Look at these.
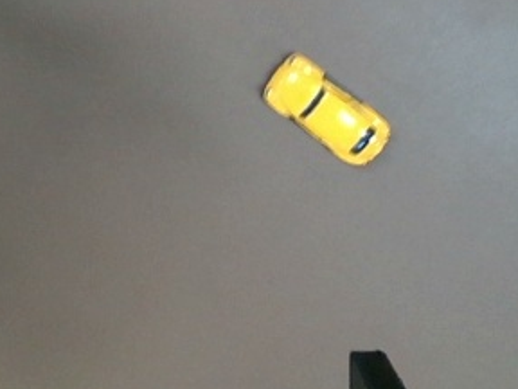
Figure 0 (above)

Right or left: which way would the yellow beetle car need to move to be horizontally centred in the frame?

Left

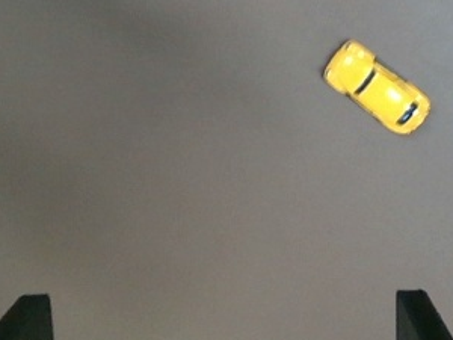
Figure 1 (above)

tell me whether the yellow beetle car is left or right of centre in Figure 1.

Right

